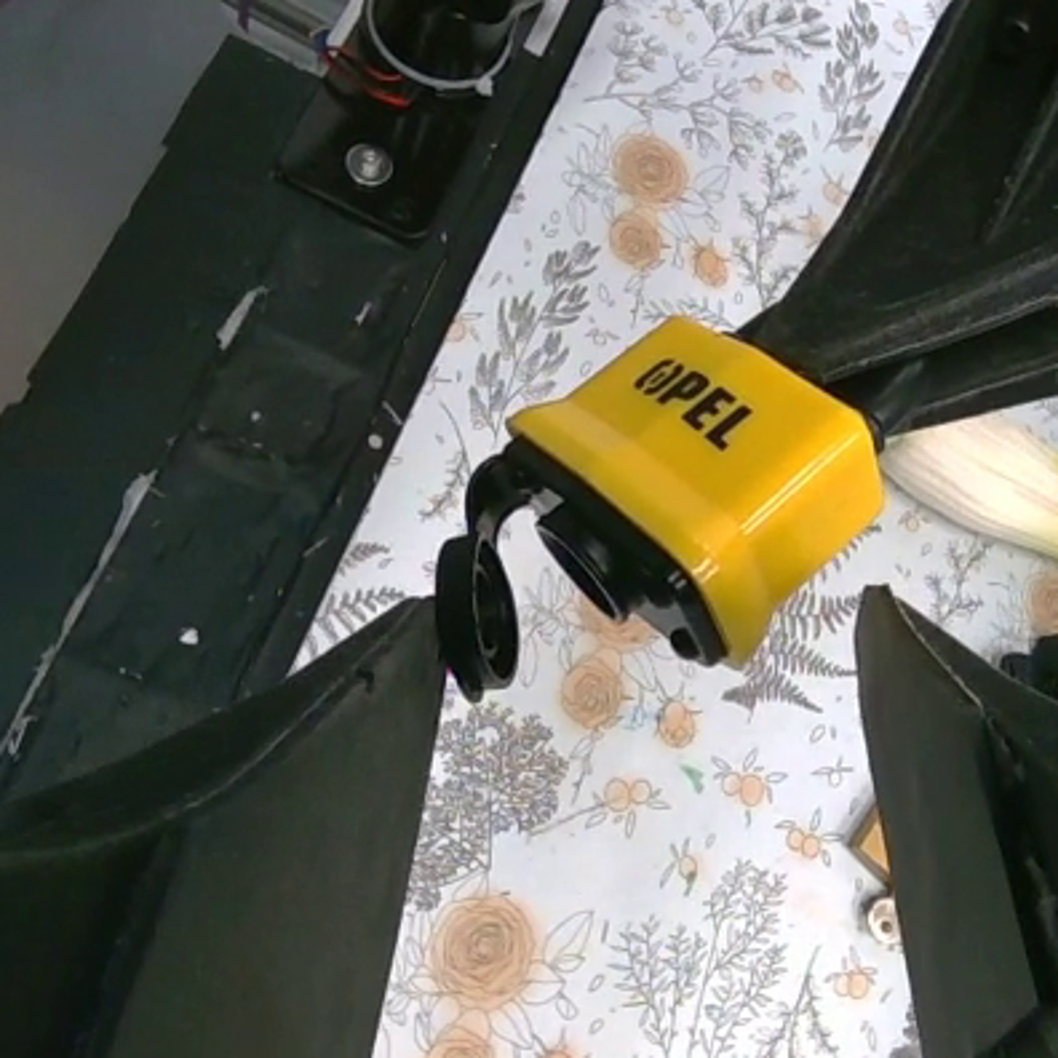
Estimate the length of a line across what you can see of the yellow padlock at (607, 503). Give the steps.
Real size ≈ 4.9 cm
Opposite edges: (512, 416), (758, 642)
Size in pixels = √((758 - 512)² + (642 - 416)²) = 334 px
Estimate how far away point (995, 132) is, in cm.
16.9
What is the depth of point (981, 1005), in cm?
9.2
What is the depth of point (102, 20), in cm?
43.8
